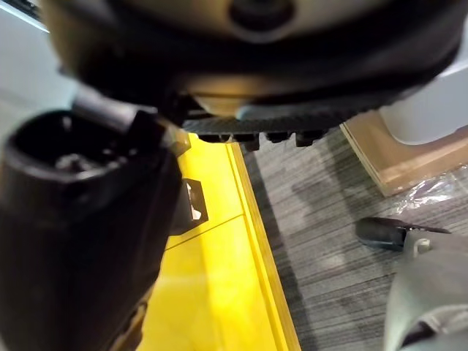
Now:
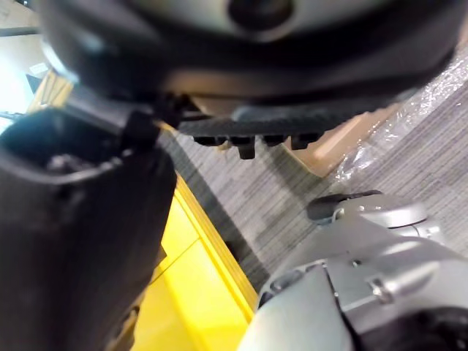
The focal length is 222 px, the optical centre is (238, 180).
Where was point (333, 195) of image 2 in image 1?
[391, 219]
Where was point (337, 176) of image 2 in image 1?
[404, 201]
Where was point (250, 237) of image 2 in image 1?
[285, 231]
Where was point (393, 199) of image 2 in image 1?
out of view
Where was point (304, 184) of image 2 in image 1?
[362, 197]
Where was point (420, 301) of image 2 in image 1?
out of view
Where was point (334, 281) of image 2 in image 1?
out of view
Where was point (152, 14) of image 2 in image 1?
on the gripper
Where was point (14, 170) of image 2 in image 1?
moved
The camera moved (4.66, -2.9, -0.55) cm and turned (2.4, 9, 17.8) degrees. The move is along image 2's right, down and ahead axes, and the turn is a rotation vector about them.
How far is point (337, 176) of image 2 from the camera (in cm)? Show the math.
In image 1: (404, 201)
Lens distortion: small
With the camera's turn undone = (404, 201) rotated by (-2.4, -9, -17.8) degrees = (355, 166)
Parallax in x = 355 - 337 = 18 px
Pixels from centre = 355 - 238 = 117 px
Depth = (focal length · move right - pixels from centre · move ahead) / parallax = (222 · 4.66 - 117 · (-0.55)) / 18 = (1034.52 - (-64.35)) / 18 = 1098.87 / 18 = 61.0 cm
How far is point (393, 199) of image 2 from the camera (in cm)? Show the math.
In image 1: out of view, so can't triangulate
Estimated depth ≈ 13.3 cm
